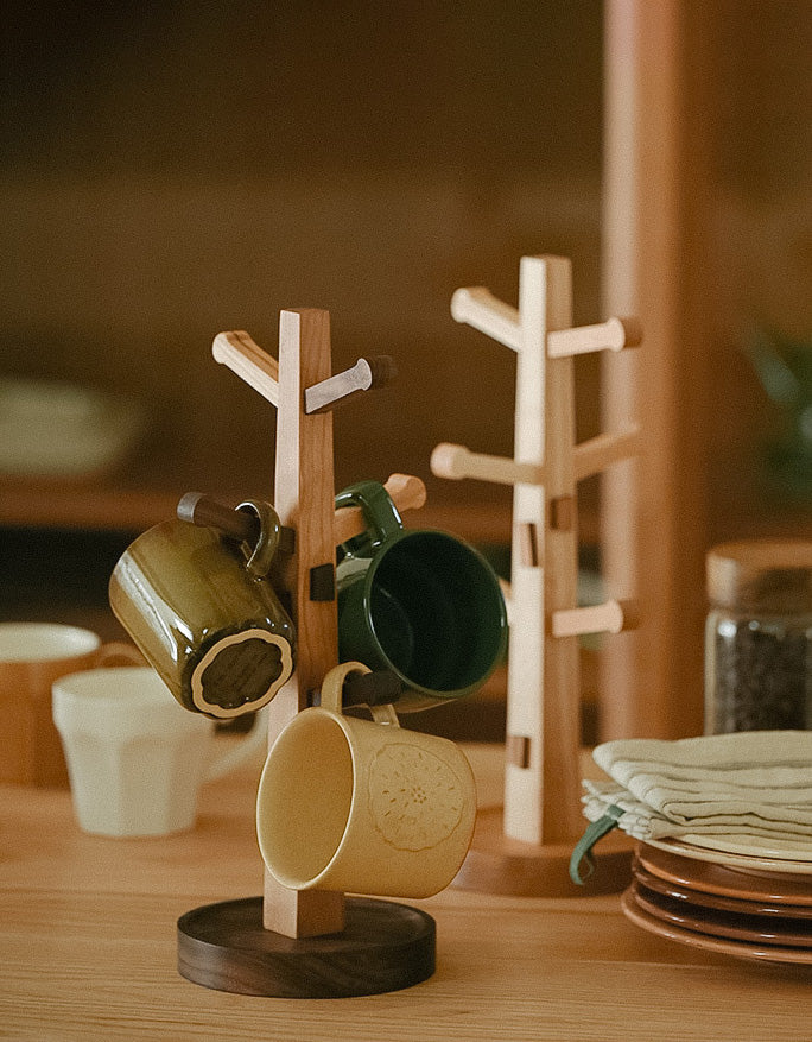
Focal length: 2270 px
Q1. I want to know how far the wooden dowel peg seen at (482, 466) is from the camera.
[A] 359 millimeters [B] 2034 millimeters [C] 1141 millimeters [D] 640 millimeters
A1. C

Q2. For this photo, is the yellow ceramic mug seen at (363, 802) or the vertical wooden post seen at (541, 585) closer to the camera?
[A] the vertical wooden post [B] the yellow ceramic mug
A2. B

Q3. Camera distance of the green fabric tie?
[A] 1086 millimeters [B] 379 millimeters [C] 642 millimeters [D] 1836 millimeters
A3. A

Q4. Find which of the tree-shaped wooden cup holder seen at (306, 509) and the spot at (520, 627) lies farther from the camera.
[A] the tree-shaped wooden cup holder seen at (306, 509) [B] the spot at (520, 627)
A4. B

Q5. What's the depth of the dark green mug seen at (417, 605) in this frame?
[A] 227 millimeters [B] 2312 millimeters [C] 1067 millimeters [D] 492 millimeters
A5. C

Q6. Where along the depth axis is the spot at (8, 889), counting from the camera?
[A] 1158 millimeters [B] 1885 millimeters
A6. A

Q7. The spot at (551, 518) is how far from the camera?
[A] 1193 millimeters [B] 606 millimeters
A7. A

